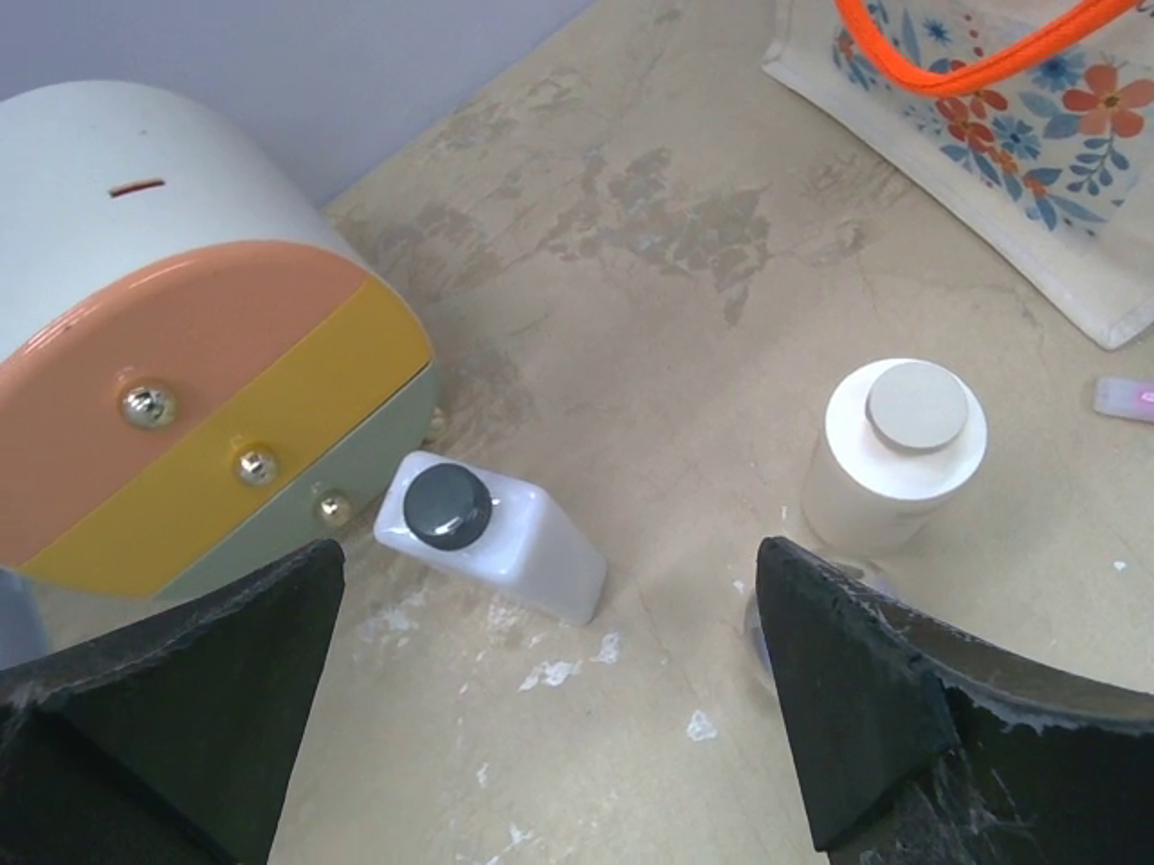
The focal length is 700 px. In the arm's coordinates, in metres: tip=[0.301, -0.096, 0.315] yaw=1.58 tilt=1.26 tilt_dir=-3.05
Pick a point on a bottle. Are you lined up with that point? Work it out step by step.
Bottle: pixel (478, 523)
Going straight down, the gripper lands at: (679, 679)
Error right in the image: about -0.065 m
Error up in the image: about 0.048 m
Image right, in the arm's axes = (cos(yaw), sin(yaw)) = (cos(1.58), sin(1.58)) = (-0.009, 1.000)
Image up, in the arm's axes = (-sin(yaw), cos(yaw)) = (-1.000, -0.009)
Move = error right * image right + error up * image up = -0.065 * (-0.009, 1.000) + 0.048 * (-1.000, -0.009) = (-0.047, -0.065) m
New position = tip + move = (0.301, -0.096) + (-0.047, -0.065) = (0.254, -0.161) m
Distance to move = sqrt((-0.047)^2 + (-0.065)^2) = 0.080 m
Lined up (within 0.02 m)? 0.080 >= 0.02, so no
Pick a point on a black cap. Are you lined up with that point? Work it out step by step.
Black cap: pixel (446, 500)
Going straight down, the gripper lands at: (679, 679)
Error right in the image: about -0.075 m
Error up in the image: about 0.057 m
Image right, in the arm's axes = (cos(yaw), sin(yaw)) = (cos(1.58), sin(1.58)) = (-0.009, 1.000)
Image up, in the arm's axes = (-sin(yaw), cos(yaw)) = (-1.000, -0.009)
Move = error right * image right + error up * image up = -0.075 * (-0.009, 1.000) + 0.057 * (-1.000, -0.009) = (-0.056, -0.076) m
New position = tip + move = (0.301, -0.096) + (-0.056, -0.076) = (0.245, -0.172) m
Distance to move = sqrt((-0.056)^2 + (-0.076)^2) = 0.094 m
Lined up (within 0.02 m)? 0.094 >= 0.02, so no
